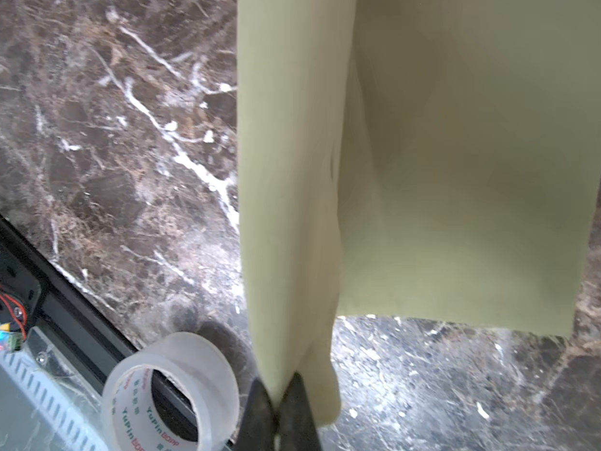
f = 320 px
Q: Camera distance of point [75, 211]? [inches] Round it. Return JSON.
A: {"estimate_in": 12}
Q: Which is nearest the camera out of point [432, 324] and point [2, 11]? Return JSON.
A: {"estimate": "point [432, 324]"}
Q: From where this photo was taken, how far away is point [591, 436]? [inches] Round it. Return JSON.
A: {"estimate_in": 8}
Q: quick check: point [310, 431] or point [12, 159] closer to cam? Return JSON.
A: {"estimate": "point [310, 431]"}
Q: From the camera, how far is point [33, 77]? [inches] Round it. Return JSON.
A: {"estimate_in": 12}
